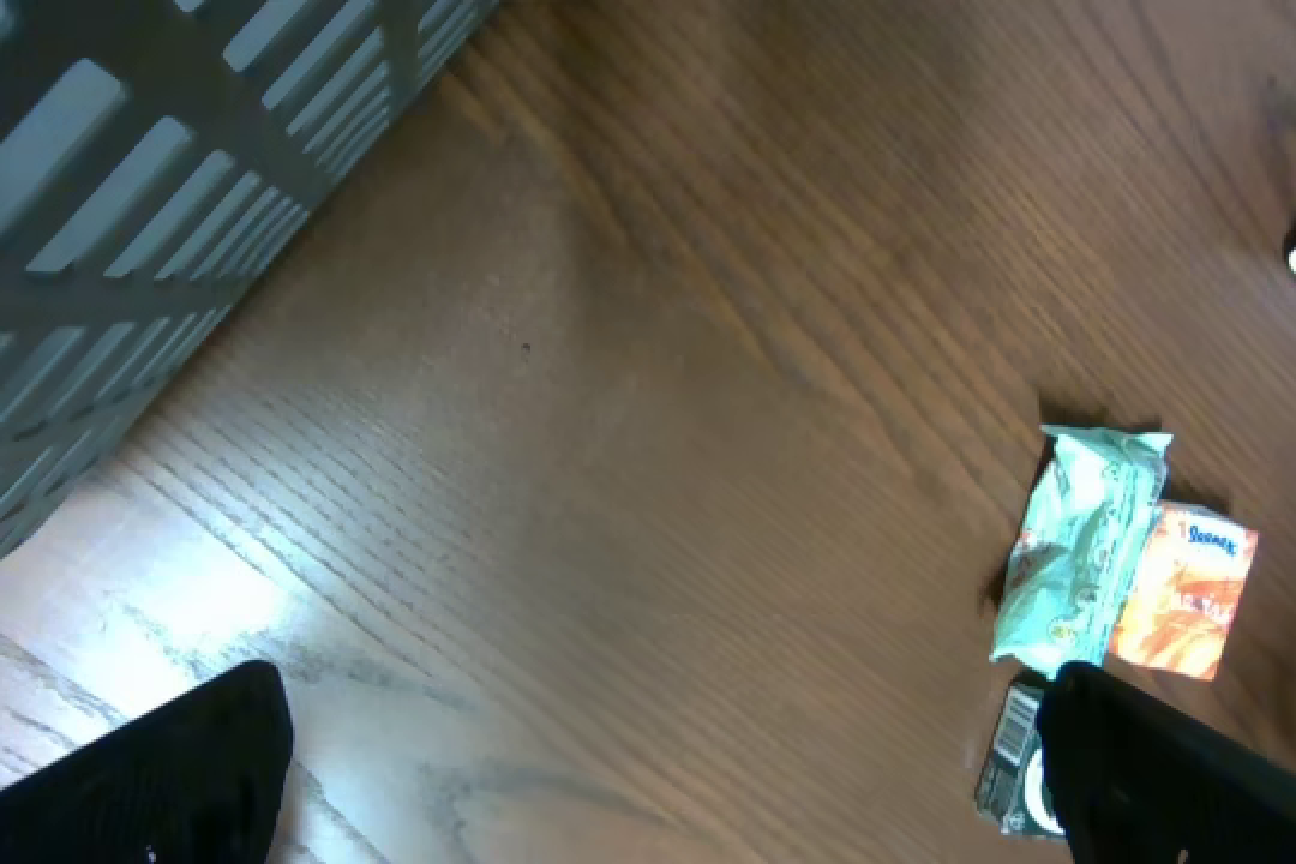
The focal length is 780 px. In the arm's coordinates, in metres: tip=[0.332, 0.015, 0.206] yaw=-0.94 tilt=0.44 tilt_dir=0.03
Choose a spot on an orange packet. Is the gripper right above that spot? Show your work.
Orange packet: at (1198, 550)
Spot straight below the gripper: (514, 467)
Error right in the image ≈ 0.301 m
Error up in the image ≈ -0.041 m
Image right, in the arm's axes = (cos(yaw), sin(yaw)) = (cos(-0.94), sin(-0.94)) = (0.590, -0.808)
Image up, in the arm's axes = (-sin(yaw), cos(yaw)) = (0.808, 0.590)
Move = error right × image right + error up × image up = 0.301 × (0.590, -0.808) + (-0.041) × (0.808, 0.590) = (0.144, -0.267) m
Goal = tip + move = (0.332, 0.015) + (0.144, -0.267) = (0.476, -0.252) m
Length of the move = √(0.144² + (-0.267)²) = 0.303 m
Lined up (within 0.02 m)? 0.303 ≥ 0.02, so no
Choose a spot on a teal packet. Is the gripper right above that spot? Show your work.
Teal packet: at (1088, 524)
Spot straight below the gripper: (514, 467)
Error right in the image ≈ 0.238 m
Error up in the image ≈ -0.027 m
Image right, in the arm's axes = (cos(yaw), sin(yaw)) = (cos(-0.94), sin(-0.94)) = (0.590, -0.808)
Image up, in the arm's axes = (-sin(yaw), cos(yaw)) = (0.808, 0.590)
Move = error right × image right + error up × image up = 0.238 × (0.590, -0.808) + (-0.027) × (0.808, 0.590) = (0.119, -0.208) m
Goal = tip + move = (0.332, 0.015) + (0.119, -0.208) = (0.451, -0.193) m
Length of the move = √(0.119² + (-0.208)²) = 0.240 m
Lined up (within 0.02 m)? 0.240 ≥ 0.02, so no
